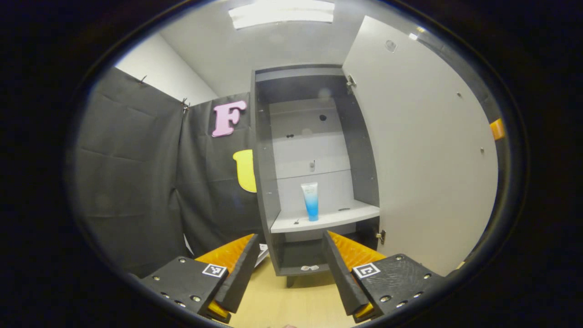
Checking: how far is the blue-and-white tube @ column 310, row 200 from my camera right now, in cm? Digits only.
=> 46.5
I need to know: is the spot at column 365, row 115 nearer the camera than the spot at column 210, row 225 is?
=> Yes
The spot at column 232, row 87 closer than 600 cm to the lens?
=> Yes
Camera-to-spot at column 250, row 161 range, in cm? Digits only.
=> 98.2
